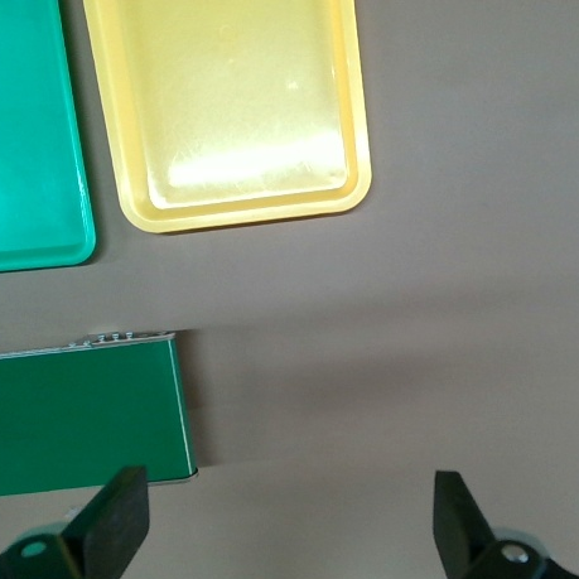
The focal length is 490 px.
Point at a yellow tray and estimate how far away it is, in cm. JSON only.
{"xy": [232, 97], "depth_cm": 51.6}
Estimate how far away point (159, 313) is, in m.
0.55
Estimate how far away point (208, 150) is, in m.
0.53
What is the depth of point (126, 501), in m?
0.14
